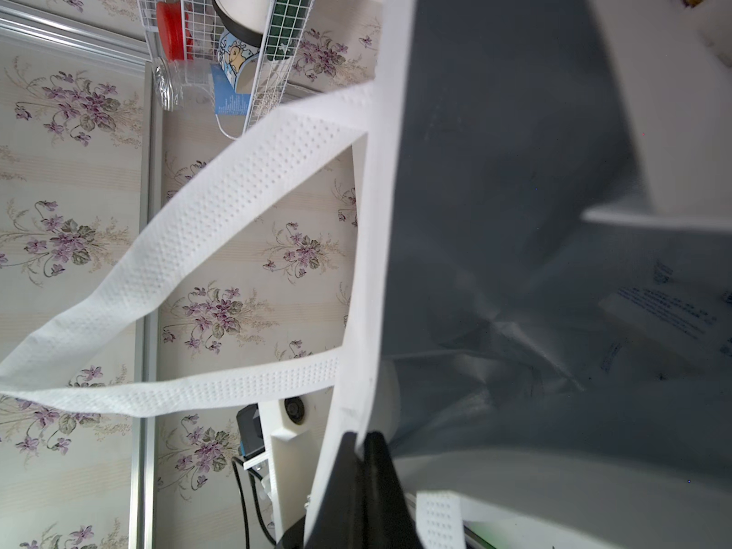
Q: whats closer to the camera the surface at (40, 210) or the surface at (409, 523)
Tell me briefly.
A: Closer: the surface at (409, 523)
Q: Could you tell me how far apart the surface at (298, 422) and the surface at (309, 277) really are (centimetres)? No need to be exact. Tell me briefly.
A: It comes to 46 centimeters.
Q: How far back from the lens is the surface at (93, 23) (centimetres)? No need to be exact. Tell me briefly.
A: Depth: 50 centimeters.
Q: Please identify which of the surface at (298, 422) and the surface at (309, 277) is nearest the camera. Tell me briefly.
A: Closer: the surface at (298, 422)
